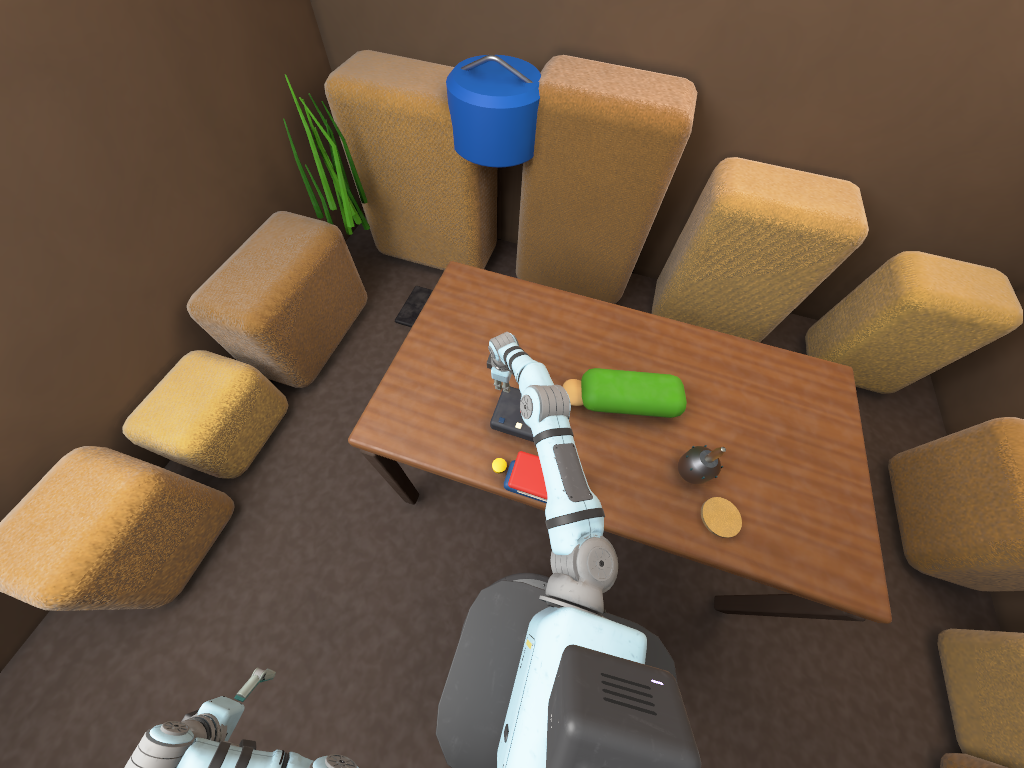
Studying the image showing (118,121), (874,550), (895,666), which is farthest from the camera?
(895,666)

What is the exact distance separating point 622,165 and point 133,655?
2.881 metres

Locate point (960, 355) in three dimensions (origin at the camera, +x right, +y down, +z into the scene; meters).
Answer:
(2.187, -0.139, 1.861)

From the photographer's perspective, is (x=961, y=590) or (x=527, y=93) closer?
(x=527, y=93)

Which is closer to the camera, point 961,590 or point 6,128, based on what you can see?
point 6,128

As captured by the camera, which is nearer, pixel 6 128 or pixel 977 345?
pixel 6 128

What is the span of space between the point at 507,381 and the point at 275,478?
58.84 inches

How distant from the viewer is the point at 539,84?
1.614 m

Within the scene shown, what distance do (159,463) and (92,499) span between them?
64.8cm

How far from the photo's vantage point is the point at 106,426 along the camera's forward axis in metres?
1.579

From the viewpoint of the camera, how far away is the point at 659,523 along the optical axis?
43.28 inches

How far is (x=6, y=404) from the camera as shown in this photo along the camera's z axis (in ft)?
4.168

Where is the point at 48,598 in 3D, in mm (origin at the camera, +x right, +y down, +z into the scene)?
(-1400, 648, 1152)

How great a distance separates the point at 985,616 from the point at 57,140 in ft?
13.220

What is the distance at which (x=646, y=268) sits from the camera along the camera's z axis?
8.583ft

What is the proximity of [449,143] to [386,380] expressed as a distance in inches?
48.84

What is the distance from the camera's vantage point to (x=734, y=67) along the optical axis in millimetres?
1634

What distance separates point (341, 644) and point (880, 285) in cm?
299.6

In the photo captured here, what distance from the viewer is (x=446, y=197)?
6.755 feet

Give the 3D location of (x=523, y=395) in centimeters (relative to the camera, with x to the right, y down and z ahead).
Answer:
(2.3, 2.3, 76.7)

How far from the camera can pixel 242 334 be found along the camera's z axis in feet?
5.433

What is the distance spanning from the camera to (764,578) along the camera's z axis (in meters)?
1.041

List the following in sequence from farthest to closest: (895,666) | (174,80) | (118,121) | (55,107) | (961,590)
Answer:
(961,590)
(895,666)
(174,80)
(118,121)
(55,107)
